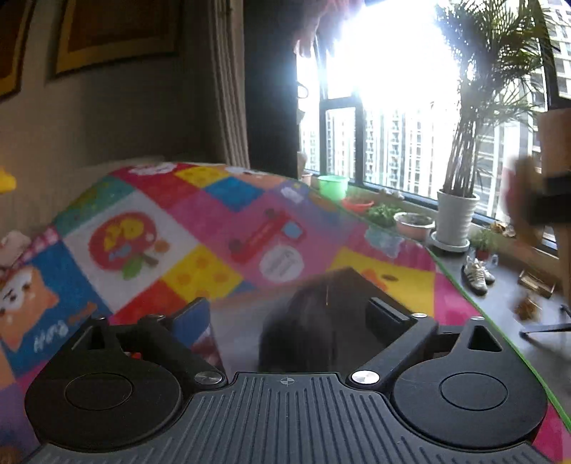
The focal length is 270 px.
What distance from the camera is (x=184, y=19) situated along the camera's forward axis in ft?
3.091

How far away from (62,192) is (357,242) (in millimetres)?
1125

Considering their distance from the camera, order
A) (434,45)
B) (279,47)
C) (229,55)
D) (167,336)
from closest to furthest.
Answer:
(167,336) → (229,55) → (279,47) → (434,45)

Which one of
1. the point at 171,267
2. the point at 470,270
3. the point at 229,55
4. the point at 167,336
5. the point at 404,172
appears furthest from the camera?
the point at 404,172

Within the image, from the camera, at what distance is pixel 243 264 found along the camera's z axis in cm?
44.7

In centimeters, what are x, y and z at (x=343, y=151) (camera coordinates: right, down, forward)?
(68.4, -99.8, 301.1)

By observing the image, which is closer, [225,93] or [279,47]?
[225,93]

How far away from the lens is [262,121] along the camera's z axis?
1073 mm

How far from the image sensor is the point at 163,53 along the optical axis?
0.989 m

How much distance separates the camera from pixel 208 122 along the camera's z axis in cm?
97.3

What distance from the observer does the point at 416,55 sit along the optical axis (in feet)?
5.666

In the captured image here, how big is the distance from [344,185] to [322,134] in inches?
34.35

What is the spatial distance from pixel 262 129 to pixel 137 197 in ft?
2.450

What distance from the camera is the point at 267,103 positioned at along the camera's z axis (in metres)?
1.058

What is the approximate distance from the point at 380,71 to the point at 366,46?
12.50 inches

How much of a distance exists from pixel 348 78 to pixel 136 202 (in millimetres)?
2761

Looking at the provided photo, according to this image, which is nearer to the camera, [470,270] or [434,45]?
[470,270]

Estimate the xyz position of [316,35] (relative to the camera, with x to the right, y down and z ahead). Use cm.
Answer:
(30.3, -198.6, 208.6)

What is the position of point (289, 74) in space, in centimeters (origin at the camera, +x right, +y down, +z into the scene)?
(2.1, -73.2, 105.5)

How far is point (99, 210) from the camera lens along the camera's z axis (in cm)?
42.9

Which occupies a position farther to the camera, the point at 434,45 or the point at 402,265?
the point at 434,45

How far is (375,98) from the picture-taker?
7.695 ft

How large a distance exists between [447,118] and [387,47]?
2.890 ft
